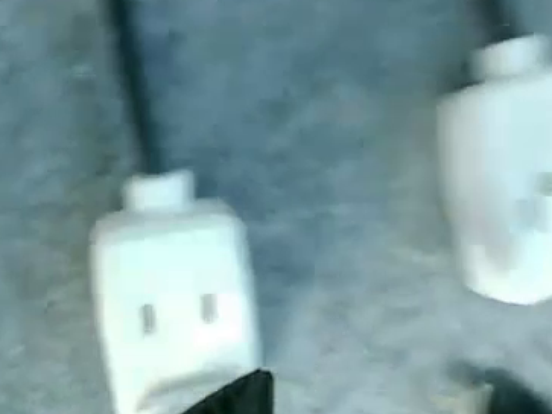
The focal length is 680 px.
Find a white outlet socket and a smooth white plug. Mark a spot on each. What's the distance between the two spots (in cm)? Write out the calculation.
White outlet socket: at (175, 323), depth ≈ 13.6 cm
Smooth white plug: at (531, 189), depth ≈ 14.7 cm
Gap in the image plane ≈ 7.9 cm
Depth gap = 14.7 - 13.6 = 1.1 cm
Distance = √(gap in the image plane² + depth gap²) = √(7.9² + 1.1²) = 8.0 cm
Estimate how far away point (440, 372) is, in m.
0.181
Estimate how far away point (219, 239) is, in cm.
13.4
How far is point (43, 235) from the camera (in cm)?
14.2
